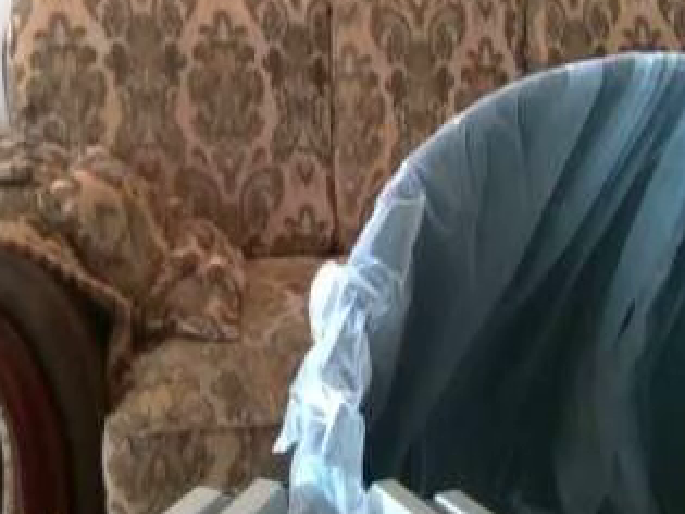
* **the point at 412,216 distance to camera:** 25 cm
* **the bunched bag at 333,384 distance to camera:** 22 cm
* **the point at 129,223 distance to camera:** 124 cm
* **the point at 81,147 distance to camera:** 154 cm
